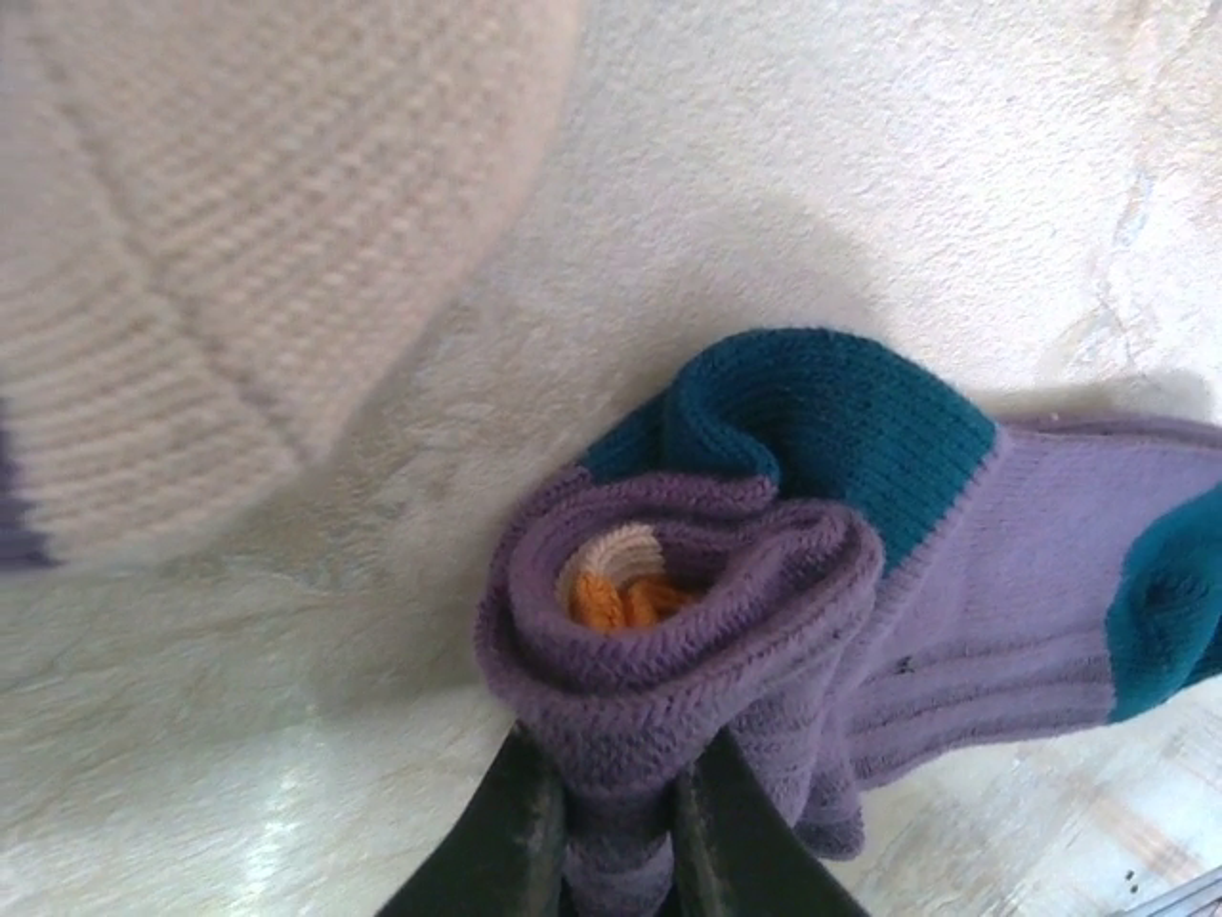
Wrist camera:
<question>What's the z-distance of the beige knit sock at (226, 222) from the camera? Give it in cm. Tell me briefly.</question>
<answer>That's 3.7 cm.</answer>
